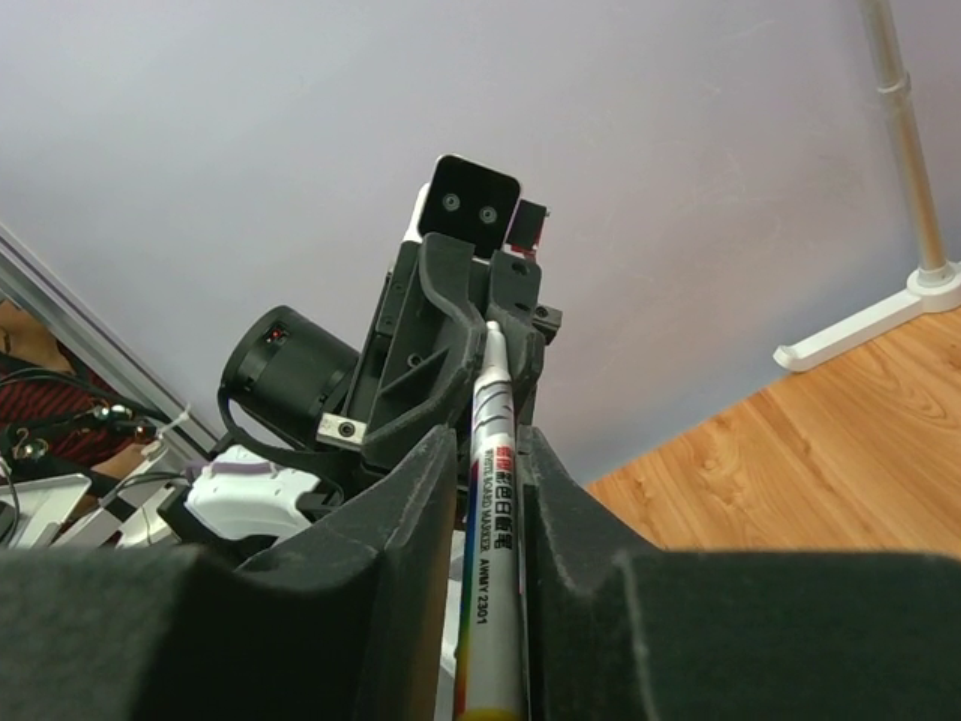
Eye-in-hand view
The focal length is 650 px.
Operator: my fingertips and the marker: how far apart?
[A] 6.3 cm
[B] 3.7 cm
Robot: [A] 6.3 cm
